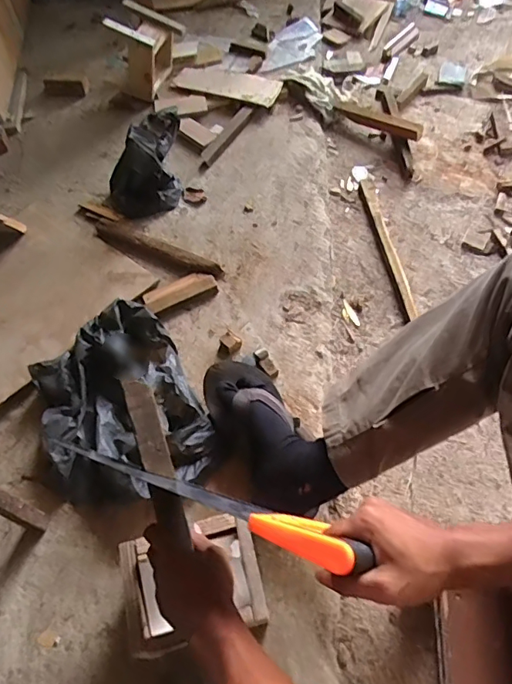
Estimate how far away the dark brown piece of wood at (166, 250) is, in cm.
98.4
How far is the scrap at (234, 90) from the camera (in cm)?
125.6
